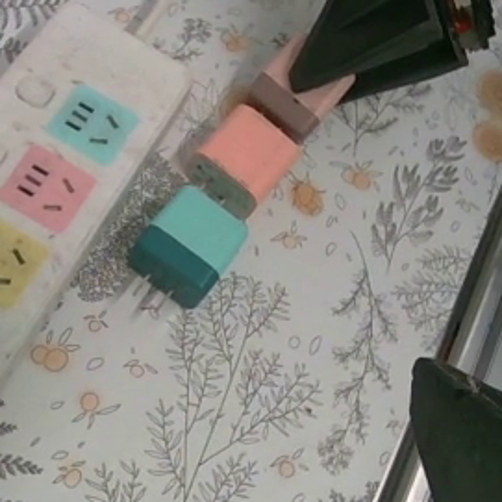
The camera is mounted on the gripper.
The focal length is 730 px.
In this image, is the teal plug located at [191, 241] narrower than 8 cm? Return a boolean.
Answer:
true
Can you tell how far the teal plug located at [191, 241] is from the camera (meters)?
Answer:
0.339 m
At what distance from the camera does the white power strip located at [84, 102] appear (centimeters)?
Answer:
34.7 cm
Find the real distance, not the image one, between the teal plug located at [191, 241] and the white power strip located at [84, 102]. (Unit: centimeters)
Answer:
8.5 cm
